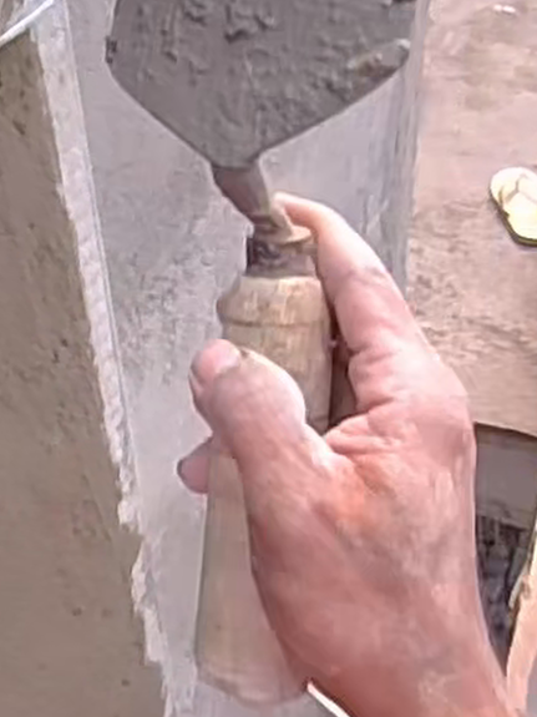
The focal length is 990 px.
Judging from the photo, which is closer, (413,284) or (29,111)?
(29,111)

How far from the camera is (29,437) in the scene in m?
0.55

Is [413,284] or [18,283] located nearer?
[18,283]

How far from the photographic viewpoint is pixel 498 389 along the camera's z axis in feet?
5.45

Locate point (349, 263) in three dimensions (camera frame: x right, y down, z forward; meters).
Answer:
(0.023, -0.027, 0.278)

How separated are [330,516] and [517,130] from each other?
6.966 ft

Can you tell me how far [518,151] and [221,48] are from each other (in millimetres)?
2024

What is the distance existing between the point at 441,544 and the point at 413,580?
12mm

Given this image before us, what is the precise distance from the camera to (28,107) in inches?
18.39

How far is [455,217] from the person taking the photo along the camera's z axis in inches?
76.51

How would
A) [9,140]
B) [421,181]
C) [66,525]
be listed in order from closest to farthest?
[9,140]
[66,525]
[421,181]

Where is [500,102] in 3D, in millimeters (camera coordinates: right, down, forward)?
(550, -605, 2320)

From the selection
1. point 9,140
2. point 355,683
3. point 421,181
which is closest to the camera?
point 355,683

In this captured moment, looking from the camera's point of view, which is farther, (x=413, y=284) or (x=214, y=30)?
(x=413, y=284)

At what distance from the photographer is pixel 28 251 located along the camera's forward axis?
19.75 inches

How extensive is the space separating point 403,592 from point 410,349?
0.06 meters

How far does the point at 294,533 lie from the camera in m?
0.24

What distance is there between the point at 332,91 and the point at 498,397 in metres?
1.46

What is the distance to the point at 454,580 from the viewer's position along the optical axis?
0.853 feet

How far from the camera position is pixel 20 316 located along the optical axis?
20.09 inches

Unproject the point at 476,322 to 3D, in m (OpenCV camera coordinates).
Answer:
(0.363, -0.066, 1.753)

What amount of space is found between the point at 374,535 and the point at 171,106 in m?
0.12

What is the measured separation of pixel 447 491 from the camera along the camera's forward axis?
0.847ft
